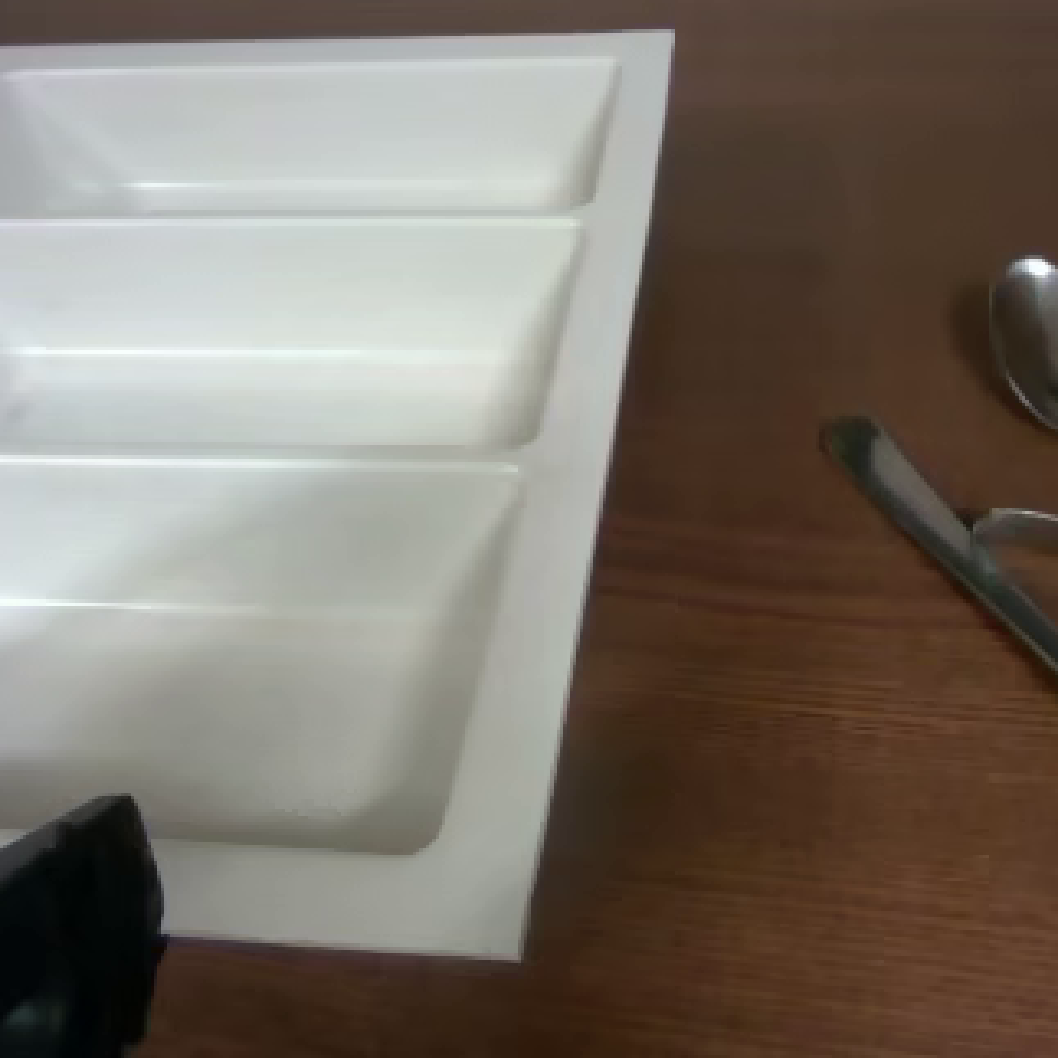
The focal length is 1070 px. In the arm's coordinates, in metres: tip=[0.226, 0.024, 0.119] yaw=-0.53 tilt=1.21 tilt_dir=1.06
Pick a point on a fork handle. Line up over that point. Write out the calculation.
Fork handle: at (1020, 601)
Going straight down, the gripper lands: below the image
Error right in the image ~ 0.082 m
Error up in the image ~ 0.121 m
Image right, in the arm's axes = (cos(yaw), sin(yaw)) = (cos(-0.53), sin(-0.53)) = (0.863, -0.506)
Image up, in the arm's axes = (-sin(yaw), cos(yaw)) = (0.506, 0.863)
Move = error right * image right + error up * image up = 0.082 * (0.863, -0.506) + 0.121 * (0.506, 0.863) = (0.132, 0.063) m
Target = tip + move = (0.226, 0.024) + (0.132, 0.063) = (0.358, 0.087) m
Distance to move = sqrt(0.132**2 + 0.063**2) = 0.146 m
Lined up to begin with (within 0.02 m)? 0.146 >= 0.02, so no
